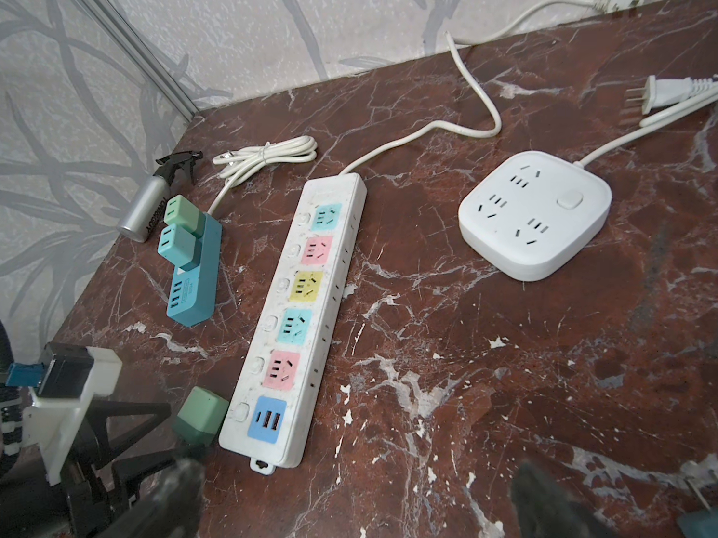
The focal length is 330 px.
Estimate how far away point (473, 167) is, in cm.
36.1
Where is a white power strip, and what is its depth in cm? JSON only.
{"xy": [267, 422], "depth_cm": 29.6}
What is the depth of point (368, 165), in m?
0.43
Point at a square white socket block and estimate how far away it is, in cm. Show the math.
Pixel: (537, 209)
Endpoints: (494, 170), (576, 253)
Apparent size = √((576 - 494)² + (253 - 170)²) = 117 px
Real size ≈ 10.2 cm
Distance = focal length · real size / apparent size = 330 · 10.2 / 117 = 28.8 cm
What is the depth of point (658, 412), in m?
0.21
